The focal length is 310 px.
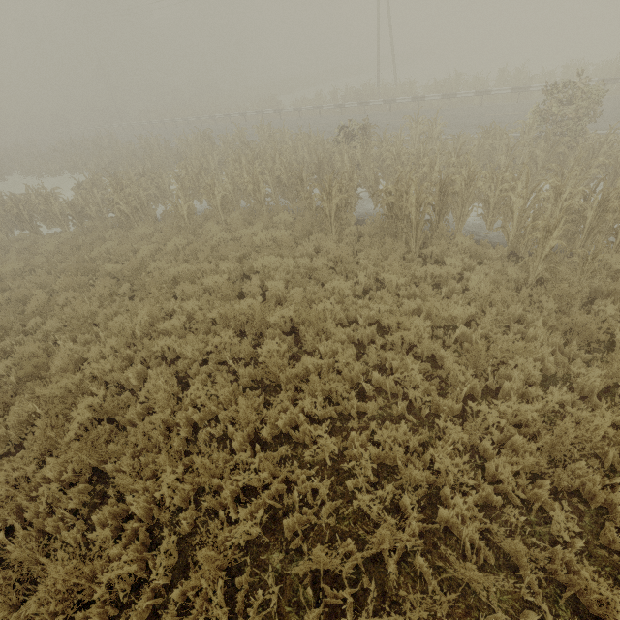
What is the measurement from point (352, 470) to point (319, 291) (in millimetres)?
3832

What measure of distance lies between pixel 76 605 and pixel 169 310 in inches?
214

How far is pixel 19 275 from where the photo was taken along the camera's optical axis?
1070cm

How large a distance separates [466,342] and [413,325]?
114cm

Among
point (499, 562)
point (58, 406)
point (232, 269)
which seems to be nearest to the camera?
point (499, 562)

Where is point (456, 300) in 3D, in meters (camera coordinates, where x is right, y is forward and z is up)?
(3.09, 6.52, 0.19)

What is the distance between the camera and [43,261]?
35.9 feet

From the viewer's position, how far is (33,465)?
478 cm

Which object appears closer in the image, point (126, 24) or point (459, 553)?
point (459, 553)

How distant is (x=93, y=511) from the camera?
180 inches

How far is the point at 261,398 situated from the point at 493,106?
75.1ft

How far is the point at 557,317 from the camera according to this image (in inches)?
231

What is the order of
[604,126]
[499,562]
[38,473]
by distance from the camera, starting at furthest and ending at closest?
[604,126] → [38,473] → [499,562]

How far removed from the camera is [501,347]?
5.57 meters

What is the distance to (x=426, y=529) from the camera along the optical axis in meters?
3.82

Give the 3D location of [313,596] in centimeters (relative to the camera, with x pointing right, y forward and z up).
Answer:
(4, 352, -325)

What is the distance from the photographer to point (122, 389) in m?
6.26

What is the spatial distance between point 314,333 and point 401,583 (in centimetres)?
400

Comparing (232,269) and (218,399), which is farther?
(232,269)

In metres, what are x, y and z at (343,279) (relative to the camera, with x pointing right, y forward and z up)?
(0.79, 7.34, 0.72)

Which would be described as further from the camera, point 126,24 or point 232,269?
point 126,24
